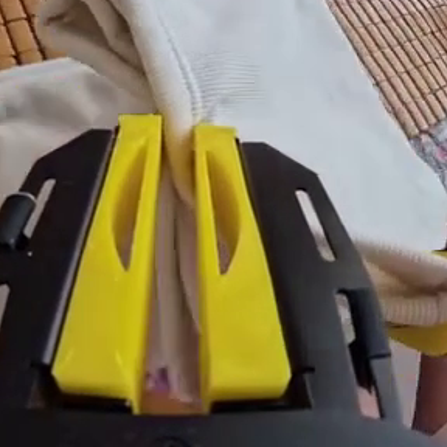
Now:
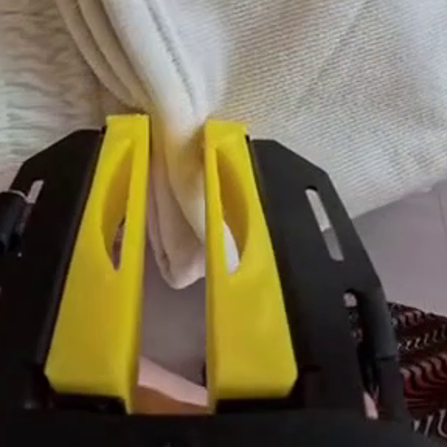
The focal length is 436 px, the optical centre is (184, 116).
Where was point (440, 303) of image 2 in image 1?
hidden
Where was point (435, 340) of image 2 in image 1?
out of view
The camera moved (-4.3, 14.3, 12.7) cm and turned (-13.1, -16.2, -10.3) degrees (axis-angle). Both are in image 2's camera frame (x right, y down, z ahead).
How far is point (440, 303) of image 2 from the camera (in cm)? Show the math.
Match in image 1: hidden, so can't triangulate
Depth by eye ≈ 76.6 cm
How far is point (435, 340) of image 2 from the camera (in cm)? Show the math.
Match in image 1: out of view, so can't triangulate
Depth by eye ≈ 47.2 cm
